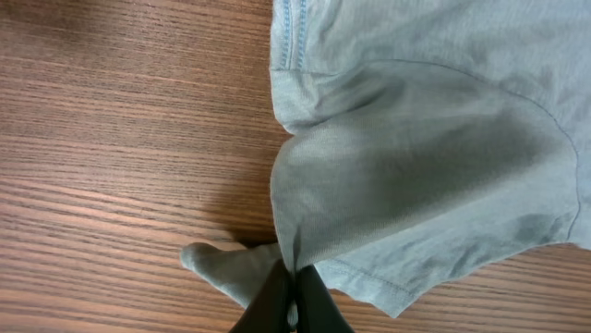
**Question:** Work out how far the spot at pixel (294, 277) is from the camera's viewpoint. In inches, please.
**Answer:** roughly 3.5 inches

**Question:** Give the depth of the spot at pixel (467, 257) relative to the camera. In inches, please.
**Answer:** roughly 7.5 inches

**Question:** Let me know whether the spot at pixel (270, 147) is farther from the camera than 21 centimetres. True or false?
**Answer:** false

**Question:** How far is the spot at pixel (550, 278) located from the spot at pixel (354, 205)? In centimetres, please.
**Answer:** roughly 17.1 centimetres

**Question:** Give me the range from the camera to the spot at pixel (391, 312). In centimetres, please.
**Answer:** roughly 20.1 centimetres

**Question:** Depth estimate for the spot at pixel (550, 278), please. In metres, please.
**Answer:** roughly 0.209 metres

